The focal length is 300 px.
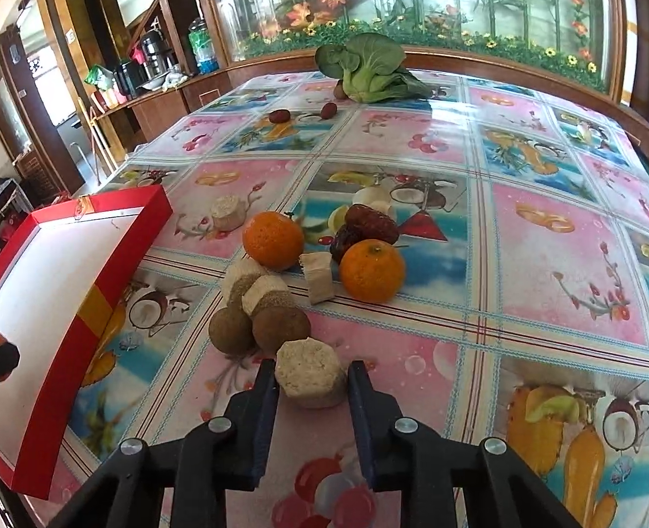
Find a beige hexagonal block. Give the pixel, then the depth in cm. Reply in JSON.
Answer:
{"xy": [311, 379], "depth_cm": 10.2}

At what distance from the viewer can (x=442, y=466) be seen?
5.5 centimetres

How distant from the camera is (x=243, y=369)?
0.132 meters

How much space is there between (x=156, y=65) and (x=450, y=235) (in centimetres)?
185.6

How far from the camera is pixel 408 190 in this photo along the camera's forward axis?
0.211m

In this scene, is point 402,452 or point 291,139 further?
point 291,139

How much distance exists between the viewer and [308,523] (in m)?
0.082

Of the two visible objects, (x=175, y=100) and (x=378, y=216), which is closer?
(x=378, y=216)

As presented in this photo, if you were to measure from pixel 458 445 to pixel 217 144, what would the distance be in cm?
37.0

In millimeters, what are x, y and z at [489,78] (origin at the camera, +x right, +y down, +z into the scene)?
(636, -729, 867)

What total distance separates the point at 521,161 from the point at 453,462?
0.279 metres

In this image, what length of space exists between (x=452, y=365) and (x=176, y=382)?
13.5cm

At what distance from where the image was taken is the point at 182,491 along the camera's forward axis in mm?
46

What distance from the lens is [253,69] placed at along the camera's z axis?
1132 millimetres

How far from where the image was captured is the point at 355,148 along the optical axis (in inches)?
10.51

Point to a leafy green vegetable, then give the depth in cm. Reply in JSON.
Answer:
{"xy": [365, 73], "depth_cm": 33.2}

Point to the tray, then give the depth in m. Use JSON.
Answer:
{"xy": [122, 205], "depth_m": 0.230}

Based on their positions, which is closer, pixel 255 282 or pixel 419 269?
pixel 255 282

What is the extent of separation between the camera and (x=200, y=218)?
22.6cm

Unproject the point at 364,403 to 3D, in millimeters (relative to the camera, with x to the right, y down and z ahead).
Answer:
(12, 41, 83)

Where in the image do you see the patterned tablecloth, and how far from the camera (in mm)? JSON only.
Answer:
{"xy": [559, 278], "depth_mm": 142}
